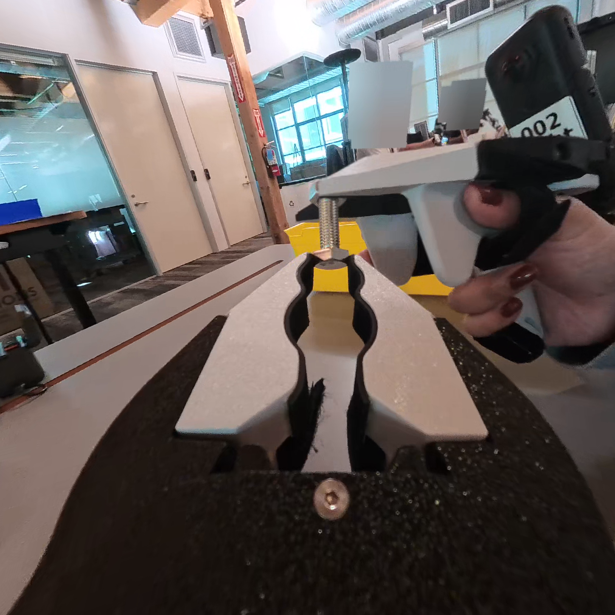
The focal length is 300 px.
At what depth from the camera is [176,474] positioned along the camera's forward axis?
0.06 metres

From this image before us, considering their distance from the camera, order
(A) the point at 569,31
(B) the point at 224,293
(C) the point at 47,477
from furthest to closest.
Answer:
1. (B) the point at 224,293
2. (C) the point at 47,477
3. (A) the point at 569,31

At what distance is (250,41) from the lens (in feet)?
14.12

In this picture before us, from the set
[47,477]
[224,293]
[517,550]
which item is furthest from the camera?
[224,293]

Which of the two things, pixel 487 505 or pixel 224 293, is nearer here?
pixel 487 505

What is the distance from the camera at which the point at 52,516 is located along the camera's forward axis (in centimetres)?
22.4

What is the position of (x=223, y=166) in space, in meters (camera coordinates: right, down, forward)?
(-1.294, -2.245, 4.722)

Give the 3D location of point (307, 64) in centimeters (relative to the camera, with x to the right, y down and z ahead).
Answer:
(1.3, -382.2, 451.4)

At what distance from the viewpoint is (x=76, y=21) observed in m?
3.13

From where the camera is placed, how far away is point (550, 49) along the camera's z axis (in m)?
0.15

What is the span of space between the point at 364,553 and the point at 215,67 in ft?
19.12

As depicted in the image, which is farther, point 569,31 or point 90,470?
point 569,31

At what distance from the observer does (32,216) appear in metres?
1.59

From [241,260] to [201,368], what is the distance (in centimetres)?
75.2

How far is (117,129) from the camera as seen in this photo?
140.04 inches

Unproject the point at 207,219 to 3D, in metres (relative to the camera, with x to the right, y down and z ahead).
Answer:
(-1.468, -1.332, 4.544)

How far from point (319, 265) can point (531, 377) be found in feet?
0.65

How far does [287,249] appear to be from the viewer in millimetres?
824

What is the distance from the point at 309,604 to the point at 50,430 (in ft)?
1.22

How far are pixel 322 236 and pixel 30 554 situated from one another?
254mm

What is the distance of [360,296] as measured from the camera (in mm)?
103
